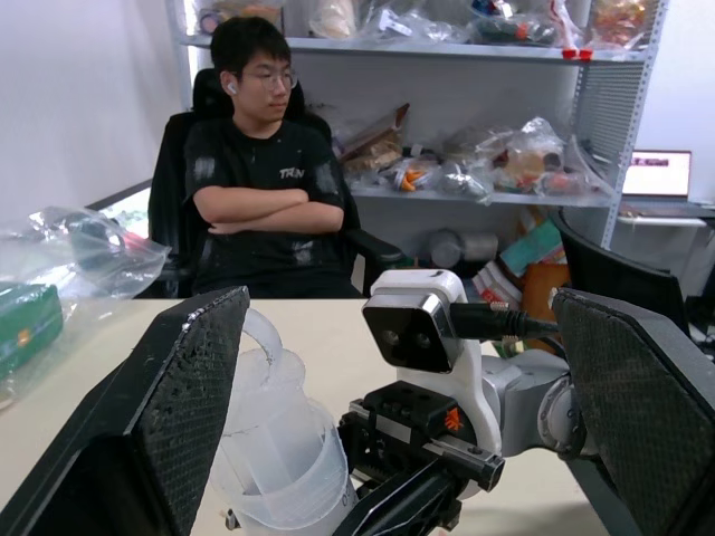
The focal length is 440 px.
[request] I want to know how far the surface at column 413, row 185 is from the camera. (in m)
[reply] 1.443m, roughly.
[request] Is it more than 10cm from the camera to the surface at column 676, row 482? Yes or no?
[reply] No.
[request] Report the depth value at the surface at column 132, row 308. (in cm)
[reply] Looks like 63.2cm.
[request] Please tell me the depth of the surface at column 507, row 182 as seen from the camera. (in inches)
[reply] It's roughly 57.6in from the lens.
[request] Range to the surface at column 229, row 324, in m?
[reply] The camera is 0.091m from the surface at column 229, row 324.
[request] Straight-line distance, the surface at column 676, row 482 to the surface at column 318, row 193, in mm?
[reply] 1057mm or so.
